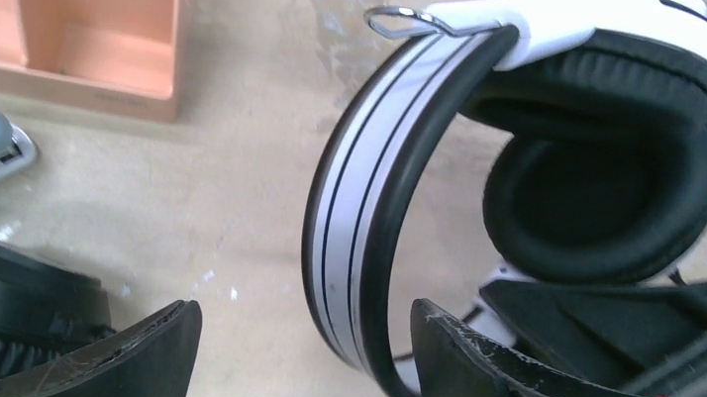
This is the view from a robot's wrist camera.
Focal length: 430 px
- To get the blue-banded headset at 595,75 farther from the gripper, should someone slide it right or left in the camera image?
- right
- To drag the peach desk organizer at 84,51 toward the centre of the photo, which way should it be pulled, right or left?
- right
